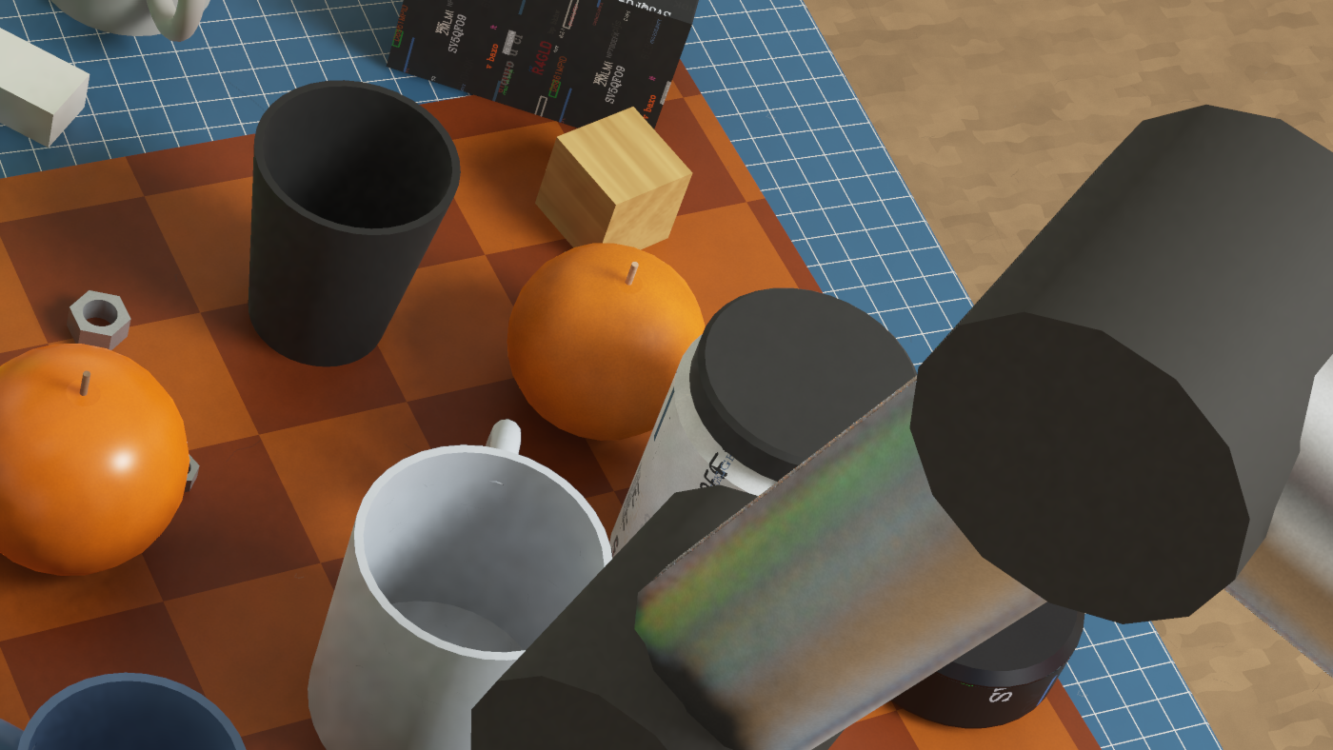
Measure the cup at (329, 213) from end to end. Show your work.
Real size: about 10.4 cm
Edges: (265, 342), (391, 90)
Apparent size = sqrt((391 - 265)^2 + (342 - 90)^2) = 282 px
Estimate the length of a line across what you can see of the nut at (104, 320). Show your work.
Real size: about 2.2 cm
Edges: (69, 314), (129, 325)
Apparent size = sqrt((129 - 69)^2 + (325 - 314)^2) = 61 px
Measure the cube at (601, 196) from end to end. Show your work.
Real size: about 5.4 cm
Edges: (561, 232), (664, 141)
Apparent size = sqrt((664 - 561)^2 + (232 - 141)^2) = 137 px
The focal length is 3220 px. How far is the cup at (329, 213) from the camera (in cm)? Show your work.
Depth = focal length * real size / apparent size = 3220 * 10.4 / 282 = 118.8 cm
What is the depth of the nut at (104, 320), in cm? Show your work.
Depth = focal length * real size / apparent size = 3220 * 2.2 / 61 = 116.1 cm
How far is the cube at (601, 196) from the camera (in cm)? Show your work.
Depth = focal length * real size / apparent size = 3220 * 5.4 / 137 = 126.9 cm
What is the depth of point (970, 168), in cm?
247.8
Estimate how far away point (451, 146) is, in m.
1.151
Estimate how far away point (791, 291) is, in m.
1.101
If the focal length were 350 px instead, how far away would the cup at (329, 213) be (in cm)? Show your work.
Depth = focal length * real size / apparent size = 350 * 10.4 / 282 = 12.9 cm
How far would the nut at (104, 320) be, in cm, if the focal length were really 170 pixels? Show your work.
Depth = focal length * real size / apparent size = 170 * 2.2 / 61 = 6.1 cm
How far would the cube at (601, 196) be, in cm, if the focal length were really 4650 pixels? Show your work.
Depth = focal length * real size / apparent size = 4650 * 5.4 / 137 = 183.3 cm
